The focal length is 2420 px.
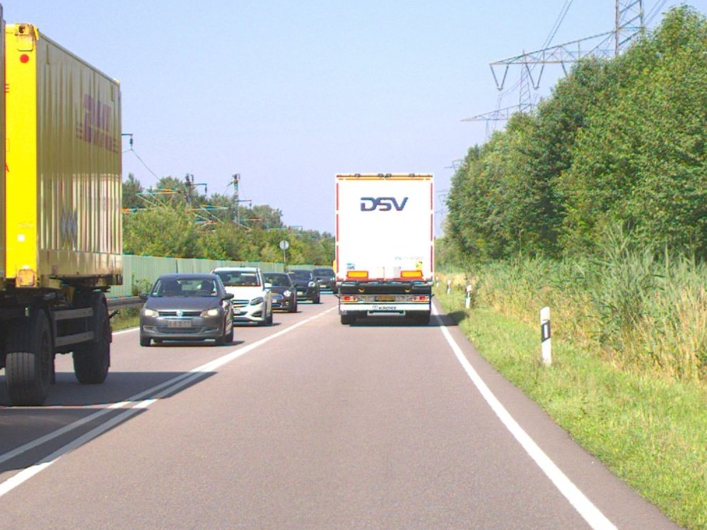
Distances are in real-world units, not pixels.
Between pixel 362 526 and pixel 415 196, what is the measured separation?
4814 centimetres

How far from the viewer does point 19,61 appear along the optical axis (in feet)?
75.5

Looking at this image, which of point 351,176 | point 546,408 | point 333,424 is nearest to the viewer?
point 333,424

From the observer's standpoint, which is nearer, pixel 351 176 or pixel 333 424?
pixel 333 424

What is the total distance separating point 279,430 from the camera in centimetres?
2251

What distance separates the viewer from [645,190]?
197ft

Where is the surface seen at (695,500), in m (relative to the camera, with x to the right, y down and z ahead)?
(2.23, 1.53, 15.76)

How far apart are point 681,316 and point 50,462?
47.0 feet

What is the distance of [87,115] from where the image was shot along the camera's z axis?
90.7 feet

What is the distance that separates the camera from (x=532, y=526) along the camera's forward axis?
1422 cm

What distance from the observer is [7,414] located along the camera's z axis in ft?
80.9

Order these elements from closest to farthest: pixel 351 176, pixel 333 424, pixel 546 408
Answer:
pixel 333 424
pixel 546 408
pixel 351 176

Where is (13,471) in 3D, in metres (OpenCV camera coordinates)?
(-2.53, 1.53, 18.07)

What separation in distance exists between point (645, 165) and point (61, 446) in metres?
38.6

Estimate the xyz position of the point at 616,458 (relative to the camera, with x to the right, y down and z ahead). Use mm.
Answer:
(2093, 1528, 19212)

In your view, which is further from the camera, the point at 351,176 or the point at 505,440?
the point at 351,176

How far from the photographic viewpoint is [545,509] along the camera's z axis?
15.3m

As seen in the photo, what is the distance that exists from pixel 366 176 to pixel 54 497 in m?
46.5

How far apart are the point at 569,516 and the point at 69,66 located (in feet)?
42.5

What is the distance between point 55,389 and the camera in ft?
88.7

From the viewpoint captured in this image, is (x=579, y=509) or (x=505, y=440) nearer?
(x=579, y=509)

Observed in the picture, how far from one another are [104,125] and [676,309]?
325 inches

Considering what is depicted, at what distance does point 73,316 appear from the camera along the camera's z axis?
27110 millimetres
